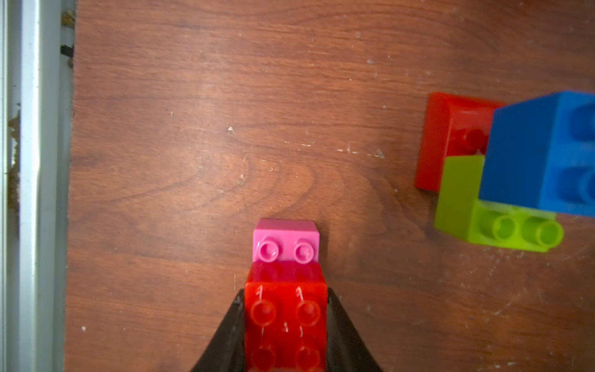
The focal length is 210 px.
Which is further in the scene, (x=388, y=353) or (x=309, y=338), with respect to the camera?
(x=388, y=353)

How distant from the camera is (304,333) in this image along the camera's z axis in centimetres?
7.8

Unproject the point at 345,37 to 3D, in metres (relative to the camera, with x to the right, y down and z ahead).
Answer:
(0.030, -0.069, 0.107)

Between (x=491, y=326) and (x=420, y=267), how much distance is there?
0.057 m

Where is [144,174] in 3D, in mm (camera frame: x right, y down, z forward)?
(-79, -4, 116)

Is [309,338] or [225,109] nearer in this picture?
[309,338]

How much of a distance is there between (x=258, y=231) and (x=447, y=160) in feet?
0.291

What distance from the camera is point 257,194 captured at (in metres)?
0.116

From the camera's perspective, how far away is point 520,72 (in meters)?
0.108

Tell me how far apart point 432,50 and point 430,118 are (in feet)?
0.109

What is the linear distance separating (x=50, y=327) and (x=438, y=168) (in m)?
0.237

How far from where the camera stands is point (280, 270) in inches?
3.42

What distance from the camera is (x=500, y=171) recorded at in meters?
0.069

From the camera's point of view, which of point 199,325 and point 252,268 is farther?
point 199,325

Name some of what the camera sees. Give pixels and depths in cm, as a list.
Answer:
- lime green brick [463,199]: 8.1 cm
- pink brick [286,237]: 9.5 cm
- translucent red lego brick [285,322]: 7.8 cm

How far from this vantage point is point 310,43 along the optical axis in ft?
0.353

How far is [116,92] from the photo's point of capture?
0.112 meters

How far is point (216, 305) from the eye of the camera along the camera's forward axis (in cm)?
12.3
